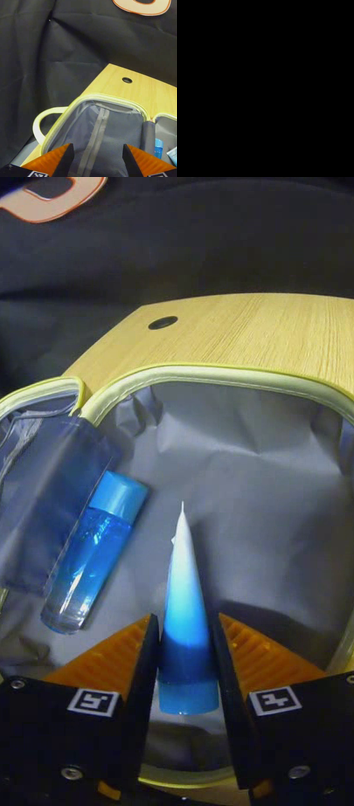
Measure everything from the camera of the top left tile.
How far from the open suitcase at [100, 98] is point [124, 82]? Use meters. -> 0.252
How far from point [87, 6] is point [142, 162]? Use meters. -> 0.749
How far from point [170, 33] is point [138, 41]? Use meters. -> 0.190
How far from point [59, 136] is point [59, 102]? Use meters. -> 0.777
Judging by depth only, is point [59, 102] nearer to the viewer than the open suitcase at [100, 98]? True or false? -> False
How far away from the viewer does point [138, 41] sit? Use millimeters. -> 561
